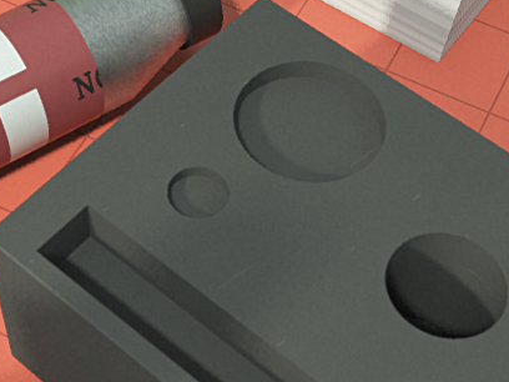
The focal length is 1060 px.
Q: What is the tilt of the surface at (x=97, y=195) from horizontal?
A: 0 deg.
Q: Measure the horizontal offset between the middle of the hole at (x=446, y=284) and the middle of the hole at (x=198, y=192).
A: 7 centimeters.
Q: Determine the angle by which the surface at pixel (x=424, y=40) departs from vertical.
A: 0 deg.
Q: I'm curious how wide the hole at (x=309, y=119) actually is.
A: 4 centimeters.
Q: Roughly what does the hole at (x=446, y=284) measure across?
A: 3 centimeters.
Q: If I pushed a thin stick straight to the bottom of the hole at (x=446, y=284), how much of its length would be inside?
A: 5 centimeters.
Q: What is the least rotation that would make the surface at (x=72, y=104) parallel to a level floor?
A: 77 deg.
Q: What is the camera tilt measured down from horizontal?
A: 55 deg.
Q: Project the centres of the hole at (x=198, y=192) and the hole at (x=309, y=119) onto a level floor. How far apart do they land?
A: 4 centimeters.
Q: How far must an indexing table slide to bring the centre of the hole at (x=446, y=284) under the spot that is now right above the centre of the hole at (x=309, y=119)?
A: 6 centimeters.
